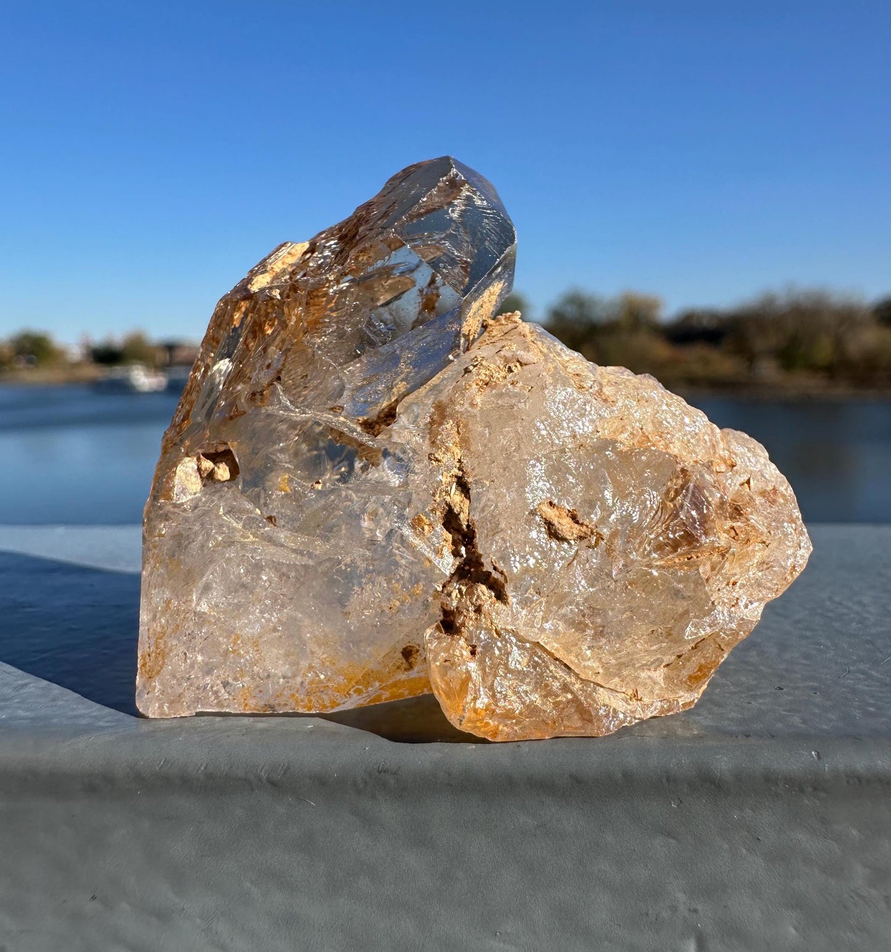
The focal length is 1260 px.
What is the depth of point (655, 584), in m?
0.11
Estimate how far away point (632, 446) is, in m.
0.11
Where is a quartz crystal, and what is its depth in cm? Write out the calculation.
Position in the image: (442, 496)
Edges: (166, 434), (789, 582)
Span in the image = sqrt((789 - 166)^2 + (582 - 434)^2) = 640 px
Real span ≈ 5.7 cm
Depth = focal length * real span / span in the image = 1260 * 5.7 / 640 = 11.2 cm
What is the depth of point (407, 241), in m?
0.12
